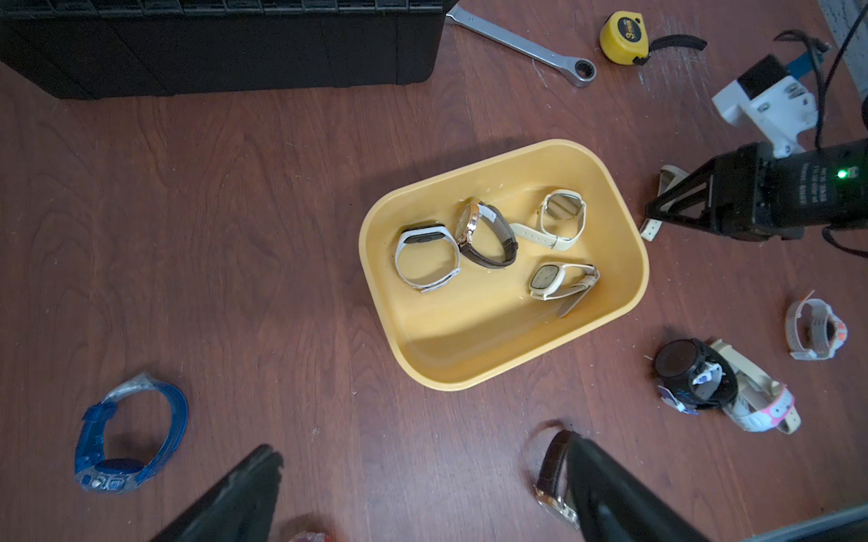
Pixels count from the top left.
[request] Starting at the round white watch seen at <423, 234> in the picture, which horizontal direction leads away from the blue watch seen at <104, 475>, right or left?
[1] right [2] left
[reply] 1
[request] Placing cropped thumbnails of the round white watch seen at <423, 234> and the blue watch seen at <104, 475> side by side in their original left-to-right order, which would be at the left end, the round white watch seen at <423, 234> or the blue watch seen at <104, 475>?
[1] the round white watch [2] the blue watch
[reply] 2
